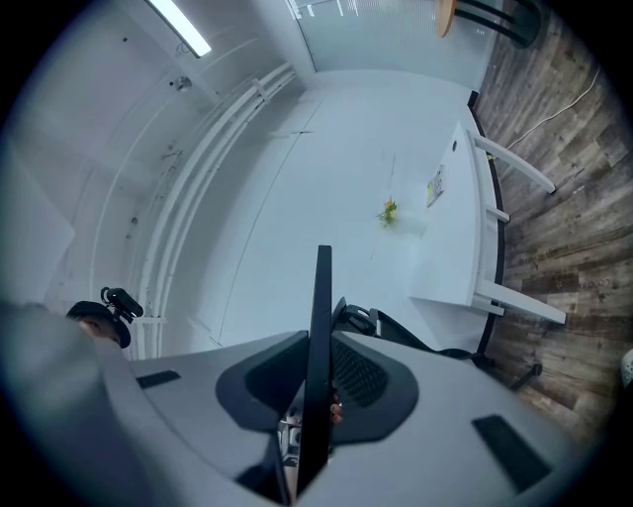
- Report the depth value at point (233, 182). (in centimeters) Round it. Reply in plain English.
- Seen from the camera, point (233, 182) lies at a depth of 166 centimeters.
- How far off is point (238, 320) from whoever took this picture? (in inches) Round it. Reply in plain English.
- In camera coordinates, point (238, 320) has a depth of 49 inches.
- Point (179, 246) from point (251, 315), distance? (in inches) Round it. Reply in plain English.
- The vector from point (179, 246) to point (251, 315) has a length of 41 inches.
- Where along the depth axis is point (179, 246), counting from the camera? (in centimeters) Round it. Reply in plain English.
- In camera coordinates, point (179, 246) has a depth of 121 centimeters.
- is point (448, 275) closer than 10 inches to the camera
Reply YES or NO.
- NO.
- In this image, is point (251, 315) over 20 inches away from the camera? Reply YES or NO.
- YES.
